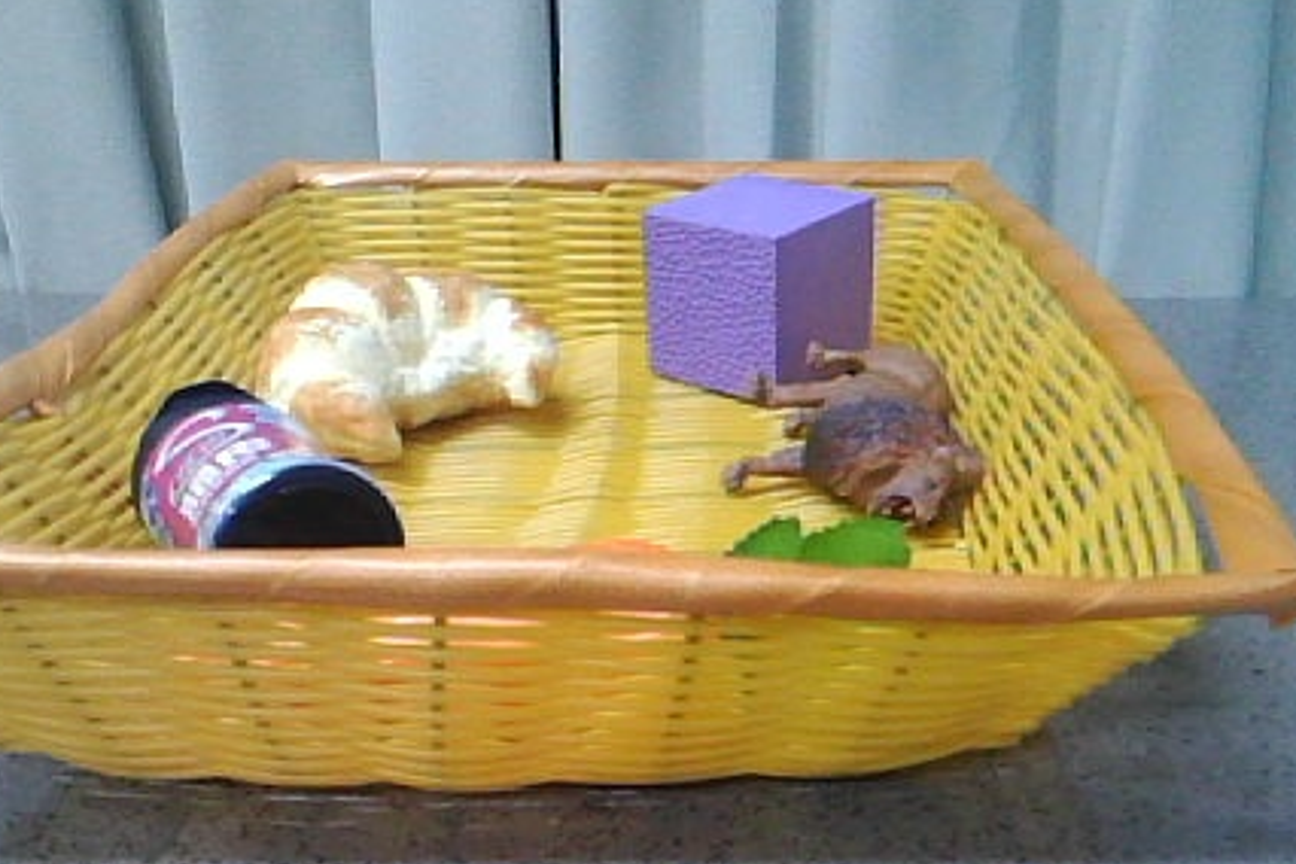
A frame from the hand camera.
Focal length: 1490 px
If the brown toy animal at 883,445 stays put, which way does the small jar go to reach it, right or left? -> right
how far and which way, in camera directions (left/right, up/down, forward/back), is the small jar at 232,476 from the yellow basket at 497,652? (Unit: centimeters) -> left: 6.8 centimetres, then up: 4.0 centimetres, then forward: 8.1 centimetres
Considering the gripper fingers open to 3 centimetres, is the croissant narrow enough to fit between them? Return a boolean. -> false
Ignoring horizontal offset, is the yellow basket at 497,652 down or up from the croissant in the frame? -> down
